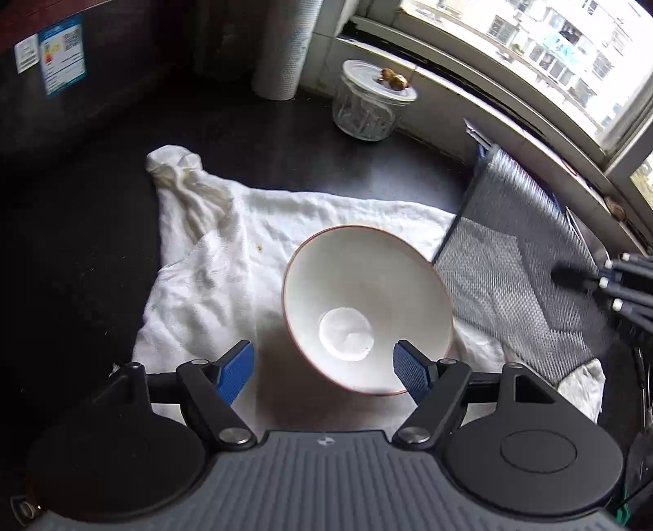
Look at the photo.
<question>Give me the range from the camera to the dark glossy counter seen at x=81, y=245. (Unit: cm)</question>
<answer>Estimated at 20.1 centimeters.</answer>
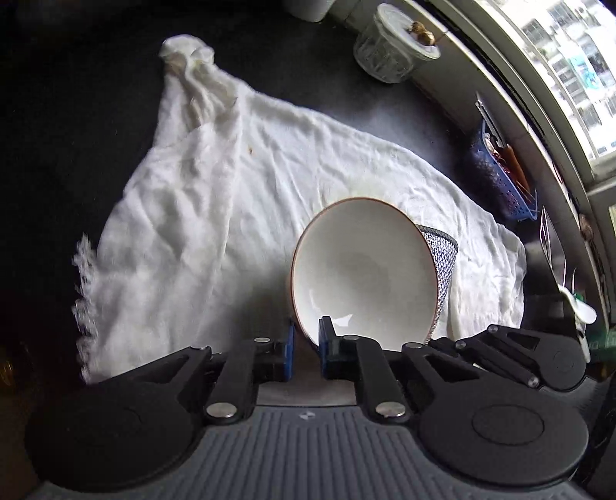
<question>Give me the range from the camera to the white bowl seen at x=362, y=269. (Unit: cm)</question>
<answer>Estimated at 18.7 centimeters.</answer>
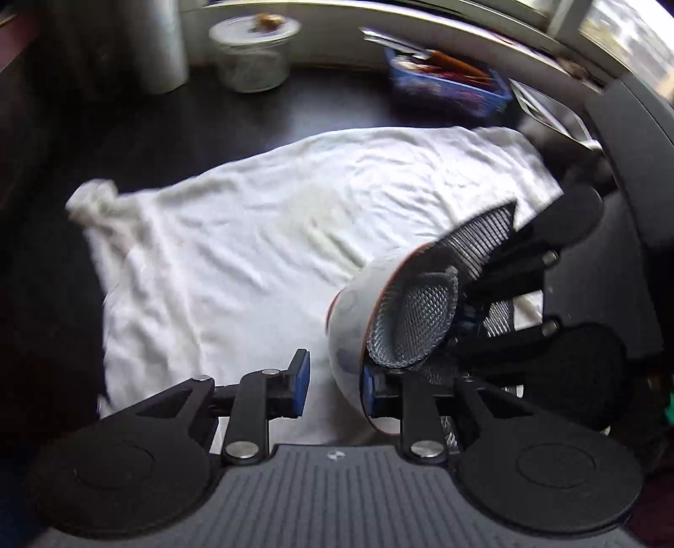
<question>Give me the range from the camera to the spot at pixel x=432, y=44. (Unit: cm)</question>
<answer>Estimated at 33.8 centimeters.</answer>
